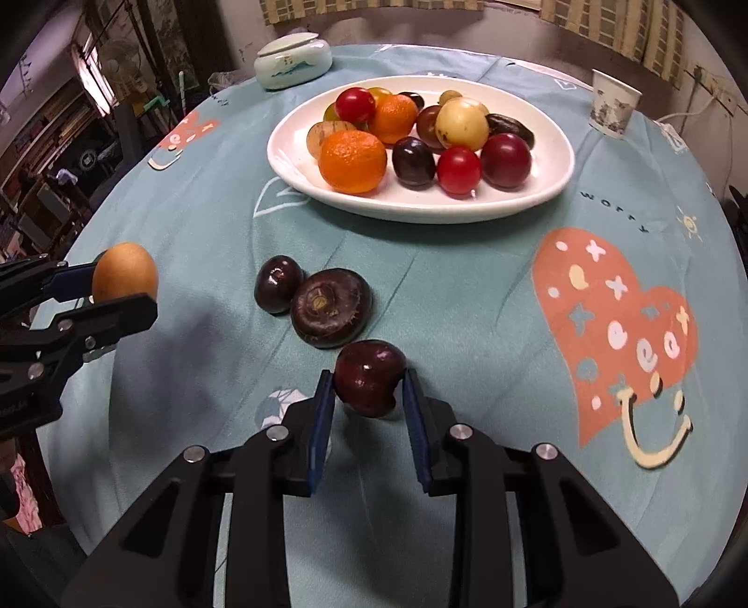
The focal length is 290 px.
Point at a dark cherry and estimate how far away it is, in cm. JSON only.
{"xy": [370, 377], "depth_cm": 10.7}
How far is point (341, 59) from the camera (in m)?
0.38
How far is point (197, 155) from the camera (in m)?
0.28
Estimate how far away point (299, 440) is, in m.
0.08
